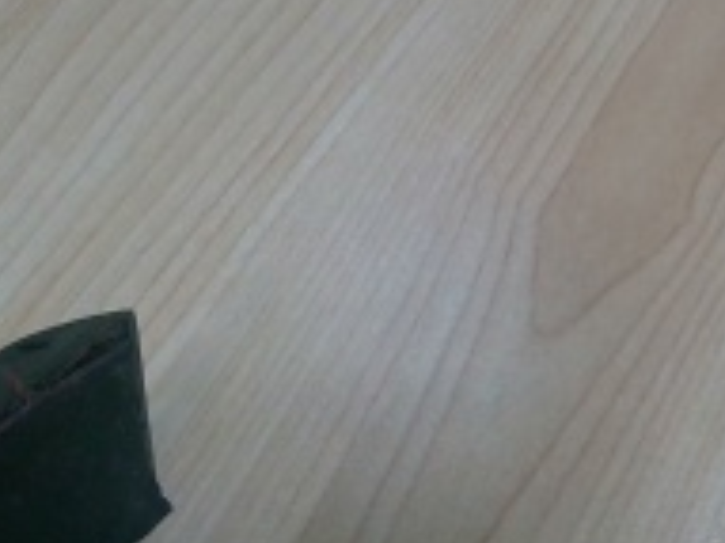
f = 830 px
i need the depth for the spot at [506, 123]
[A] 10.8 in [B] 5.9 in
Answer: B
Which one is more distant from the lens: the spot at [130, 248] or the spot at [510, 427]?
[A] the spot at [130, 248] [B] the spot at [510, 427]
Answer: A
Where along the depth axis is the spot at [104, 161], counting from the camera?
[A] 4.1 in [B] 10.1 in [C] 6.4 in [D] 15.9 in
Answer: C
If I'm looking through this camera, how far away is the spot at [453, 438]?
[A] 8.8 in [B] 1.3 in [C] 2.5 in [D] 4.7 in
Answer: D
How far into the scene is the spot at [187, 313], counting from the camera?
[A] 5.5 in [B] 3.3 in [C] 9.2 in [D] 2.0 in
Answer: A
Need depth of the spot at [468, 70] from the camera.
[A] 6.3 in [B] 12.5 in
Answer: A
